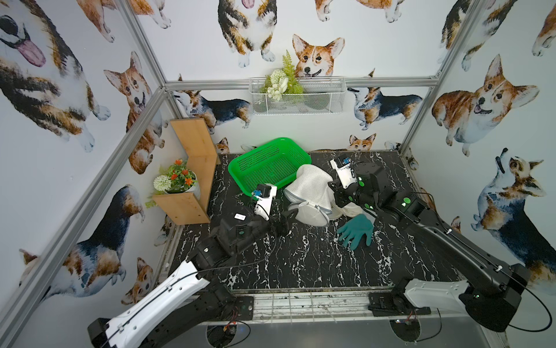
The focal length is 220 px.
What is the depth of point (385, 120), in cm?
112.1
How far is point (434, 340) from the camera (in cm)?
70.5
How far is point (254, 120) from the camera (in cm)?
111.6
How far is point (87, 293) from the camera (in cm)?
57.9
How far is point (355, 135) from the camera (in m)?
1.199
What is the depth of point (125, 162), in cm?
67.9
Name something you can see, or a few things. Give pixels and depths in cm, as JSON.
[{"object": "potted flower plant", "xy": [177, 178], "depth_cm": 84.2}, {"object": "green rubber glove", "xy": [360, 224], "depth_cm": 94.5}, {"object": "white flower fern bouquet", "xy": [285, 81], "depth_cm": 79.5}, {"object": "wooden shelf", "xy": [190, 207], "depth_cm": 85.7}]
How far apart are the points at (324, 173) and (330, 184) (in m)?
0.038
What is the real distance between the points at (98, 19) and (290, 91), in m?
0.611
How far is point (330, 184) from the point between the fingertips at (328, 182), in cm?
2.5
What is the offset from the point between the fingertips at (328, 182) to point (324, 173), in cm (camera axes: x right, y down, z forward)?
-1.6, -2.8, -1.6
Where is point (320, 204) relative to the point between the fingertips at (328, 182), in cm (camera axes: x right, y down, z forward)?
-2.7, 7.8, 1.7
